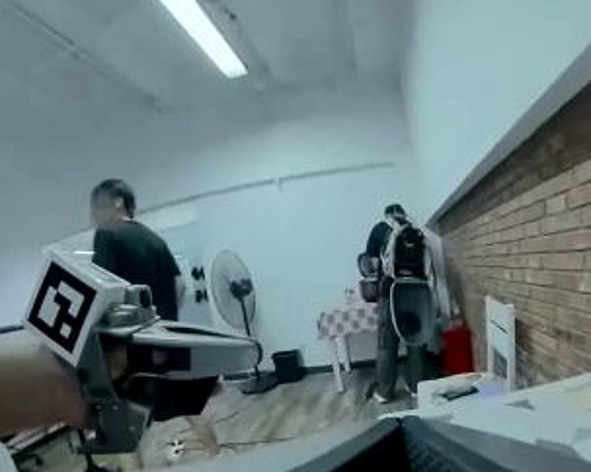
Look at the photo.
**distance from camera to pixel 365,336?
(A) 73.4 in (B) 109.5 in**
B

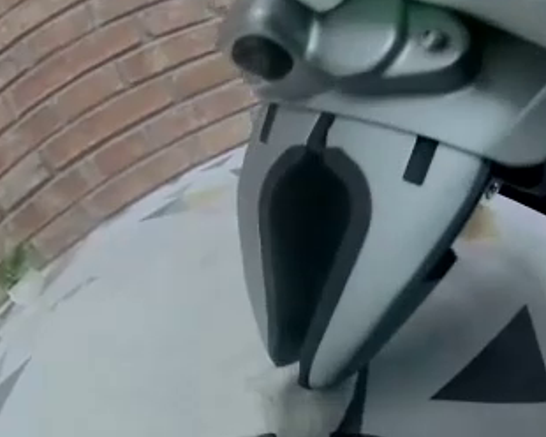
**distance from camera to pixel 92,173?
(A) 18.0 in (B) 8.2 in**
A

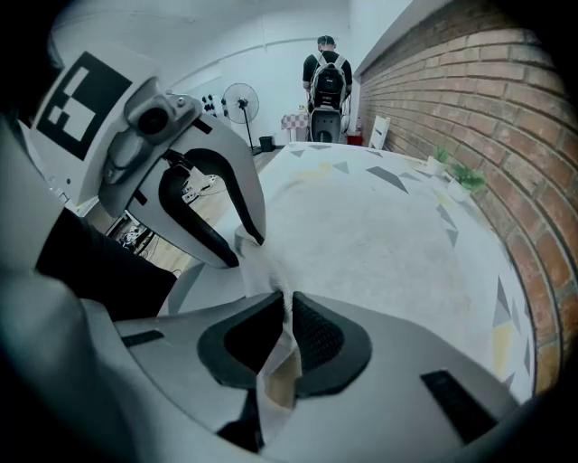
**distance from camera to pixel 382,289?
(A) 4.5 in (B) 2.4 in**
A

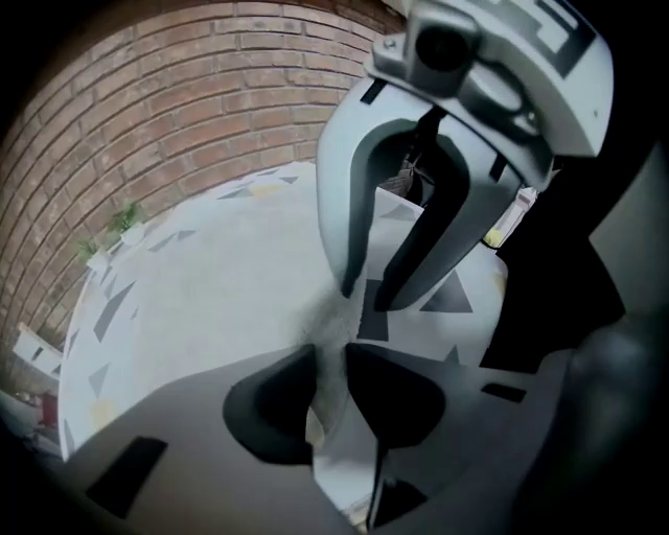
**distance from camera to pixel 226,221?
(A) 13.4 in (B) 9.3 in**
B

